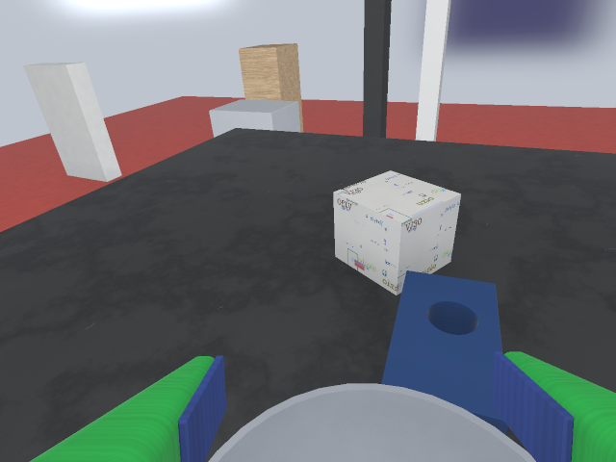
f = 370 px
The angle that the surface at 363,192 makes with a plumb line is 90 degrees.
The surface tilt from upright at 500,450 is 7 degrees.
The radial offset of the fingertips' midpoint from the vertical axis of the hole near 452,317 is 11 centimeters.
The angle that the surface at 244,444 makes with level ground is 83 degrees.
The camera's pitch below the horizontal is 30 degrees.
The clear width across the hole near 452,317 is 3 centimeters.
